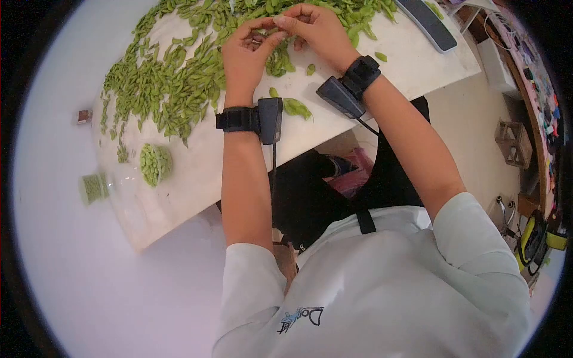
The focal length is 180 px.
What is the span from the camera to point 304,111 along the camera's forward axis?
267 mm

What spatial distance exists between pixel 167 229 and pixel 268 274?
0.349 metres

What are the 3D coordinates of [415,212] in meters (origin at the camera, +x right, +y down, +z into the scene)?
(0.279, 0.058, 0.352)

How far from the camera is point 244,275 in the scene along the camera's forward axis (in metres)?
0.225

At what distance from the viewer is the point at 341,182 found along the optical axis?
60.1cm

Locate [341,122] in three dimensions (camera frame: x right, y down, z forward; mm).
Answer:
(75, -104, 276)

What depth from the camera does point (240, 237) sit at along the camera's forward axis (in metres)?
0.279

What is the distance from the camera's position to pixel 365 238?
328 mm

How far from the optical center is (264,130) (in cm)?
25.7

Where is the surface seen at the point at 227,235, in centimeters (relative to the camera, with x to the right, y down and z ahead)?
(-10.8, 7.8, 28.0)

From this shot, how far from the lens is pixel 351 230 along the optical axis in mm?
374

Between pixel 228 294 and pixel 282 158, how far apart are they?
225 millimetres

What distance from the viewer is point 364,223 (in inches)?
14.49

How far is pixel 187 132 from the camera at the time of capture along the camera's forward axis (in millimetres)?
311

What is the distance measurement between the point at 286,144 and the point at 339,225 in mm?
231
